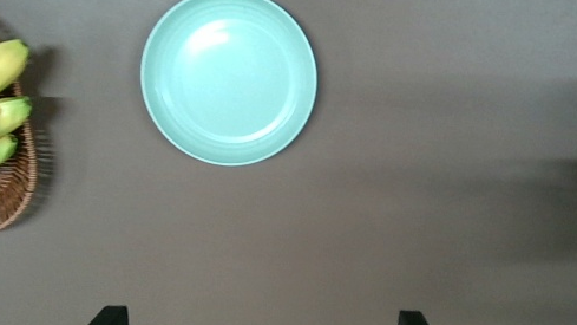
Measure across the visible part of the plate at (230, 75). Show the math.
Real span ≈ 19.9 cm
Edge pixels: (142, 77), (316, 77)
Apparent span = 316 − 142 = 174 px
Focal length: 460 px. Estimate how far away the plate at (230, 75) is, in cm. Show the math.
Depth = focal length × real span ÷ apparent span = 460 × 19.9 ÷ 174 = 52.6 cm
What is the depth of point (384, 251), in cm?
60.0
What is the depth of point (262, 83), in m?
0.54
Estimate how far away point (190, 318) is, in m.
0.62
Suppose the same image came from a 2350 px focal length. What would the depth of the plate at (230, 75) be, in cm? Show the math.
Depth = focal length × real span ÷ apparent span = 2350 × 19.9 ÷ 174 = 268.8 cm
